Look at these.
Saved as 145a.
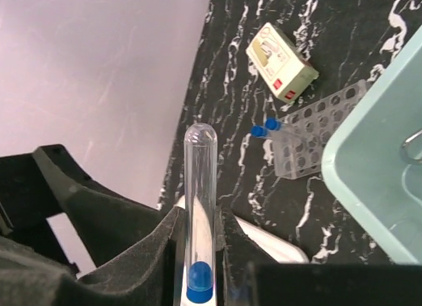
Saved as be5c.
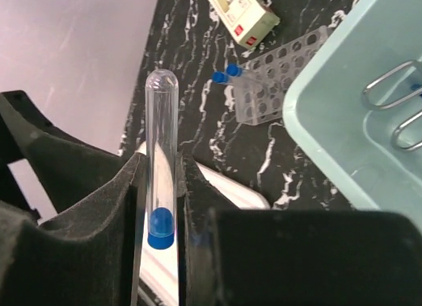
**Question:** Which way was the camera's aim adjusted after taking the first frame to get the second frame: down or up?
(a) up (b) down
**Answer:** (b) down

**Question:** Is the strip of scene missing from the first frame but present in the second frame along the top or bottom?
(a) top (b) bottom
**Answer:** (b) bottom

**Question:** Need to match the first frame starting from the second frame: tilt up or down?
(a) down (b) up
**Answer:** (b) up

